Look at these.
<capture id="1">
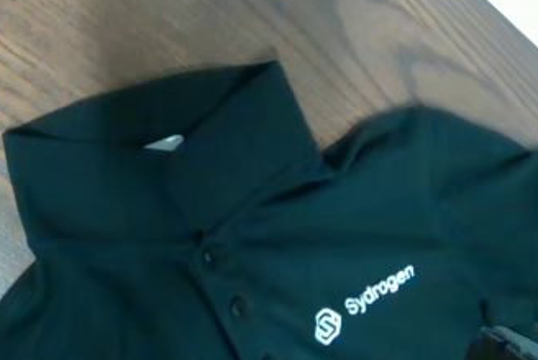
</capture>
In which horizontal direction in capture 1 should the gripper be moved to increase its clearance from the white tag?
Right
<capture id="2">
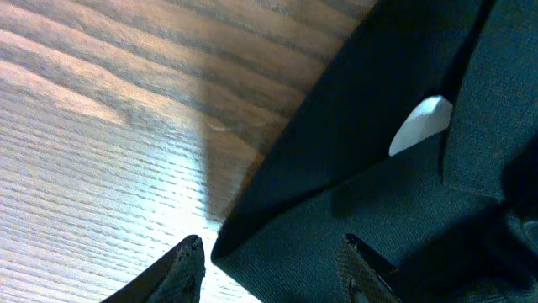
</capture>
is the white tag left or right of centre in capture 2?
Right
